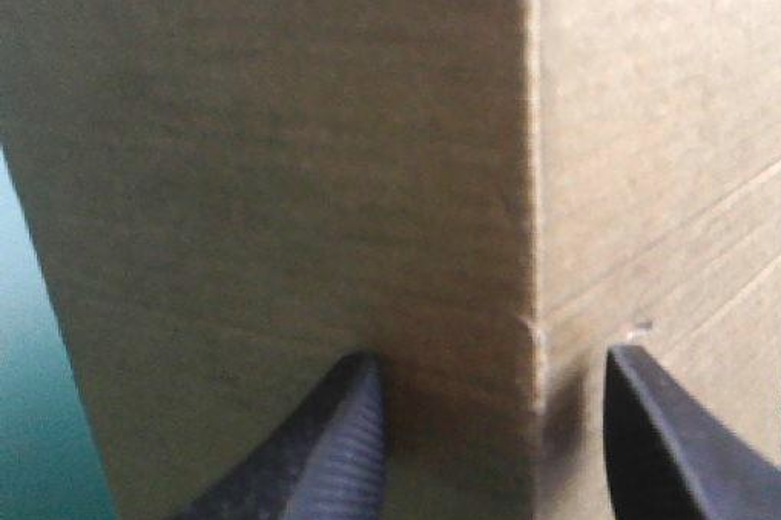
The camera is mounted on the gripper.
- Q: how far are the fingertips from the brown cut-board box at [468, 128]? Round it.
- 5 cm.
